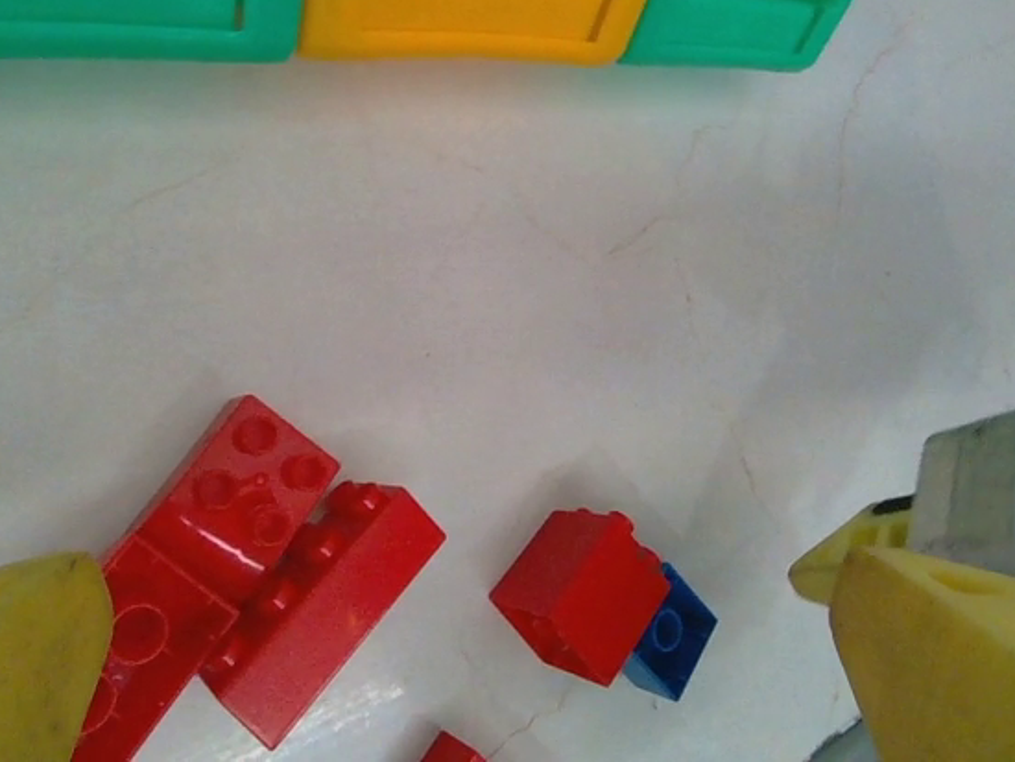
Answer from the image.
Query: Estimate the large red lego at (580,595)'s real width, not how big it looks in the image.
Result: 4 cm
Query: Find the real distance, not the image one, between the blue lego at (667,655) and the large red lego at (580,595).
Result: 5 cm
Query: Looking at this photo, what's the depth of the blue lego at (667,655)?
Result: 24 cm
